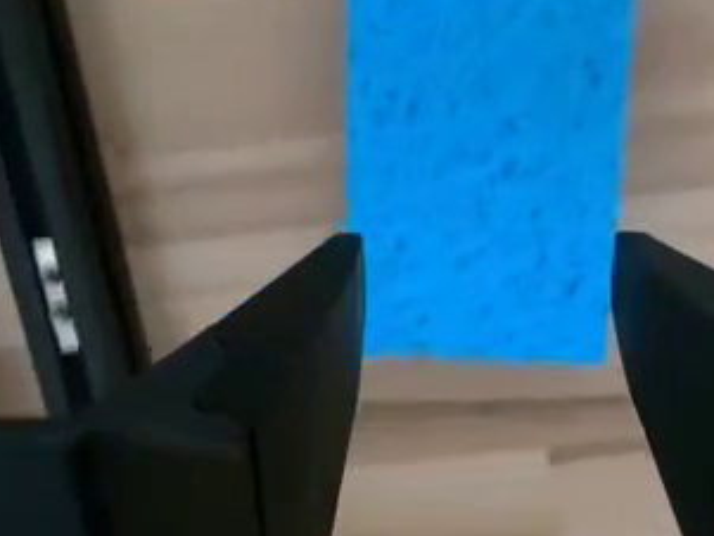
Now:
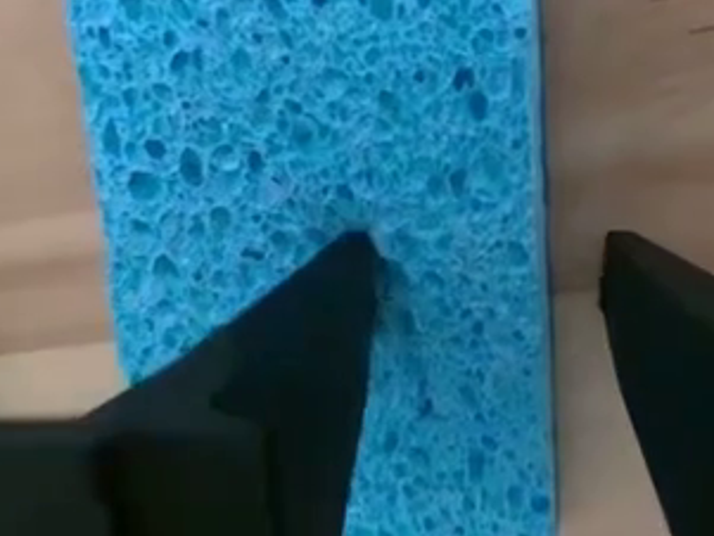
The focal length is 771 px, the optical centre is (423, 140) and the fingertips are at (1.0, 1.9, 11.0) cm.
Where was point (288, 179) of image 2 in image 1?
[475, 135]
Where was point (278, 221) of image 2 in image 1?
[463, 160]
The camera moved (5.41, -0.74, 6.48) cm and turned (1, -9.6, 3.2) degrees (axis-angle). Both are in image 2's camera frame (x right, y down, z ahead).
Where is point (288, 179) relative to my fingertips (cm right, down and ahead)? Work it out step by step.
Match in image 1: (475, 135)
Lens distortion: small
Corrected for the turn = (475, 135) rotated by (-1, 9.6, -3.2) degrees = (607, 142)
Parallax in x = 607 - 288 = 319 px
Pixels from centre = 607 - 423 = 184 px
Depth = (focal length * move right - pixels from centre * move ahead) / parallax = (771 * 5.41 - 184 * 6.48) / 319 = (4171.11 - 1192.32) / 319 = 2978.79 / 319 = 9.3 cm
Right of the camera = (x - centre x) * depth / focal length = (288 - 423) * 9.3 / 771 = -1.6 cm
Down from the camera = (y - centre y) * depth / focal length = (179 - 140) * 9.3 / 771 = 0.5 cm
Offset = (right, down, depth) - fingertips = (-1.6, 0.5, 9.3) - (1.0, 1.9, 11.0) = (-2.6, -1.4, -1.7) cm
Would closing now pinch that exact spot? no
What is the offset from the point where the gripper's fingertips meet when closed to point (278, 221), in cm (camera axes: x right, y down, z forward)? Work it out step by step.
Match in image 1: (463, 160)
Lens distortion: small
Corrected for the turn = (463, 160) rotated by (-1, 9.6, -3.2) degrees = (596, 168)
Parallax in x = 596 - 278 = 318 px
Pixels from centre = 596 - 423 = 173 px
Depth = (focal length * move right - pixels from centre * move ahead) / parallax = (771 * 5.41 - 173 * 6.48) / 318 = (4171.11 - 1121.04) / 318 = 3050.07 / 318 = 9.6 cm
Right of the camera = (x - centre x) * depth / focal length = (278 - 423) * 9.6 / 771 = -1.8 cm
Down from the camera = (y - centre y) * depth / focal length = (221 - 140) * 9.6 / 771 = 1.0 cm
Offset = (right, down, depth) - fingertips = (-1.8, 1.0, 9.6) - (1.0, 1.9, 11.0) = (-2.8, -0.9, -1.4) cm
Would closing now pinch that exact spot? maybe
